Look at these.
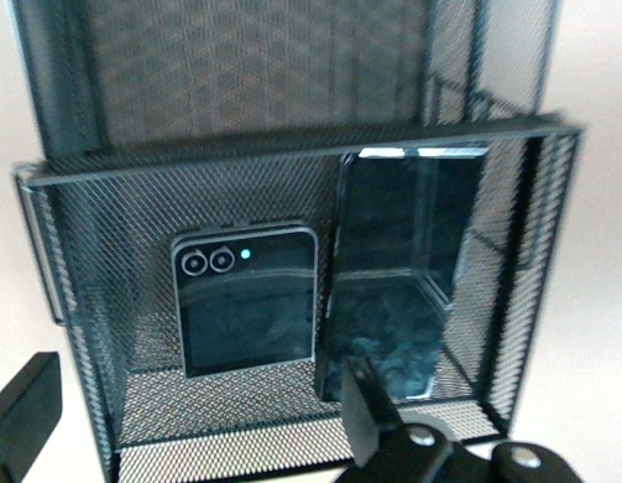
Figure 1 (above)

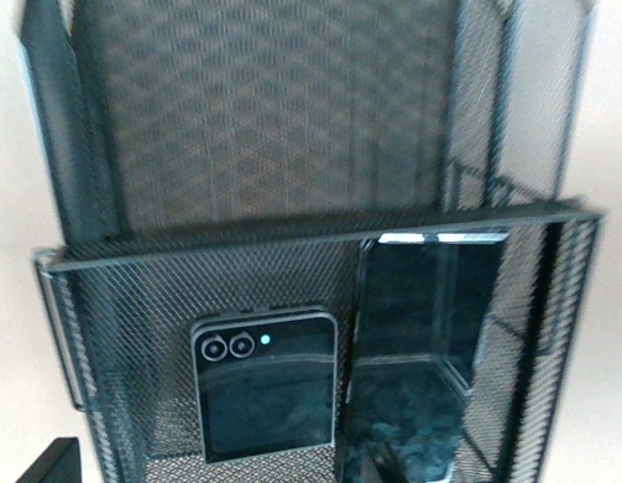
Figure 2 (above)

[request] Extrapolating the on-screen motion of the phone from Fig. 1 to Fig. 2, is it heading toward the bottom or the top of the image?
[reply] the bottom
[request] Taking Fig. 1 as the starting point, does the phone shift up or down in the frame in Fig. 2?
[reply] down
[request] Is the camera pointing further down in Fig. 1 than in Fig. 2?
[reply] yes
